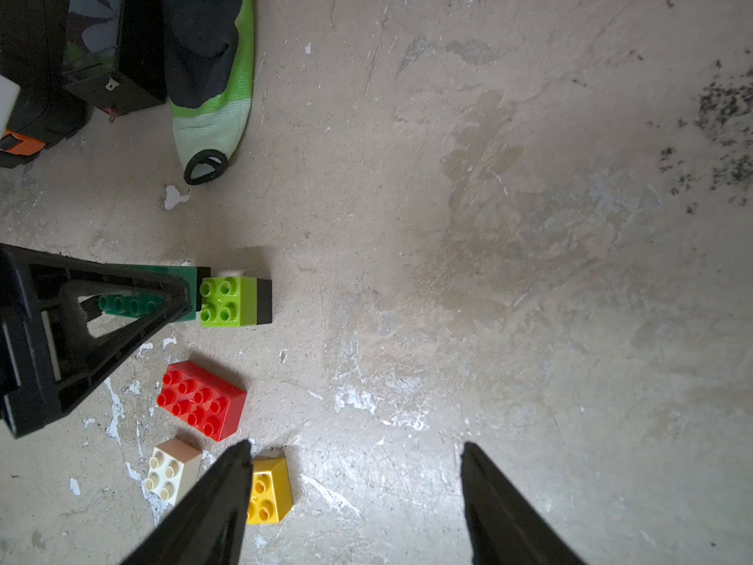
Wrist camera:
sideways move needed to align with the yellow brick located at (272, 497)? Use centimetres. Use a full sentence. To be in line with the yellow brick located at (272, 497), the fingertips should slide 5.3 cm left.
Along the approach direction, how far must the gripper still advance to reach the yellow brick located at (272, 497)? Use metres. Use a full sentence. The gripper's remaining advance to be level with the yellow brick located at (272, 497) is 0.068 m.
